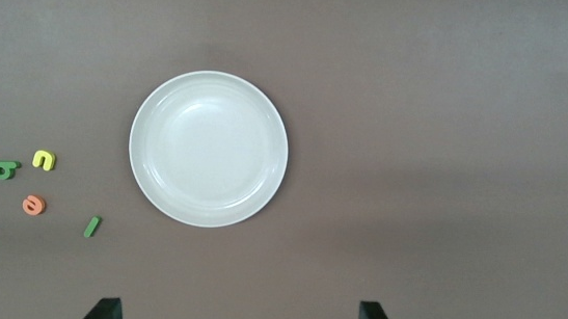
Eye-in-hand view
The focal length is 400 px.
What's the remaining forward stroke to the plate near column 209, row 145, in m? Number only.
0.369

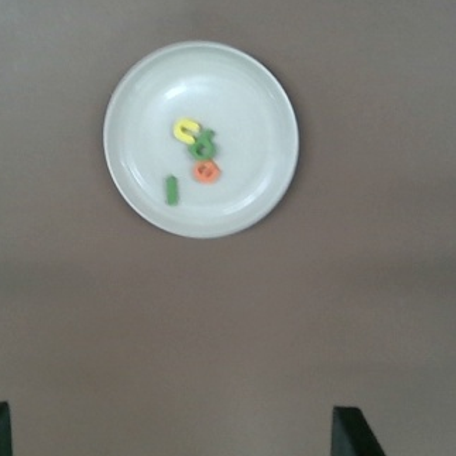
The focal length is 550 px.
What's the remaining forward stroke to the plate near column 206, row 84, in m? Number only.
0.417

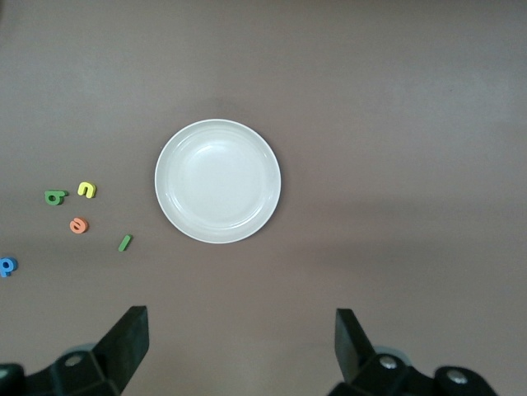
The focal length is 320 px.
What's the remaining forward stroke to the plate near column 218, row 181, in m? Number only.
0.369

